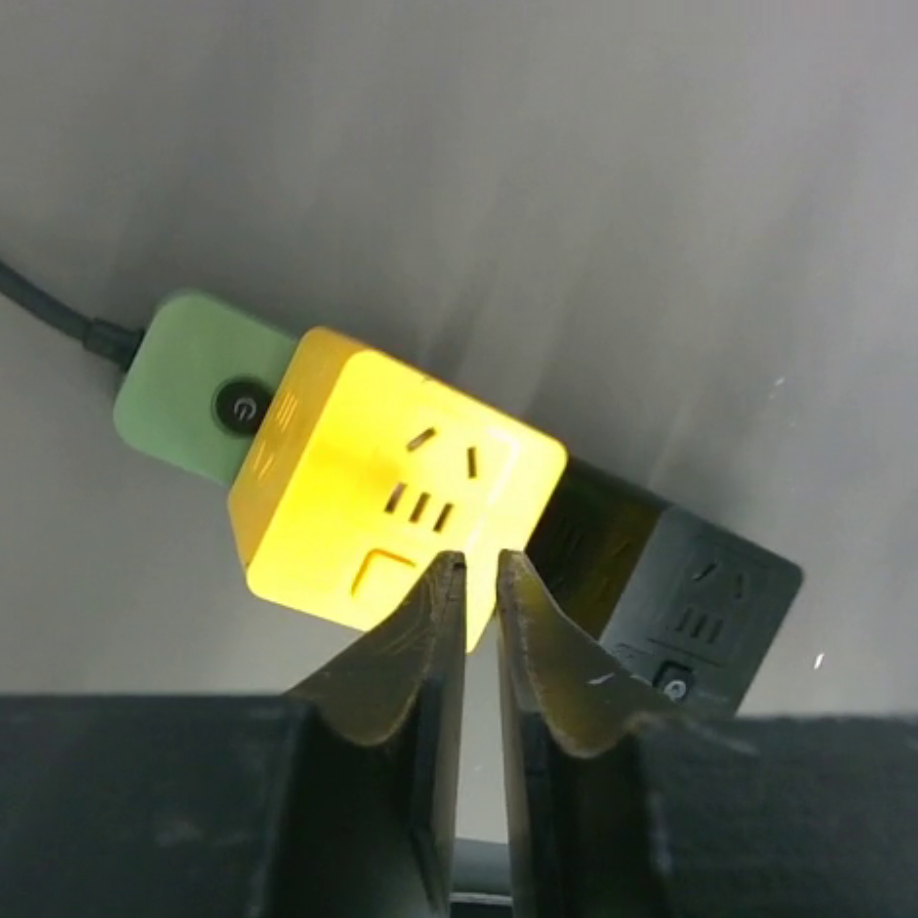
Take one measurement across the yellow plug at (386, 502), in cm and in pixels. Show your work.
Physical span ~ 5.8 cm
Edges: (331, 619), (442, 384)
Span in the image = sqrt((442 - 331)**2 + (619 - 384)**2) = 260 px
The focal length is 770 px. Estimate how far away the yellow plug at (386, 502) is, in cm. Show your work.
Distance from the camera = focal length * physical span / span in the image = 770 * 5.8 / 260 = 17.2 cm
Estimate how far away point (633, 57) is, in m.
0.254
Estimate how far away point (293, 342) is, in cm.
22.5
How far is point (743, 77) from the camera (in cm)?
27.0
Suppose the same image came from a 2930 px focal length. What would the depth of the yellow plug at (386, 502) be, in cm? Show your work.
Distance from the camera = focal length * physical span / span in the image = 2930 * 5.8 / 260 = 65.4 cm
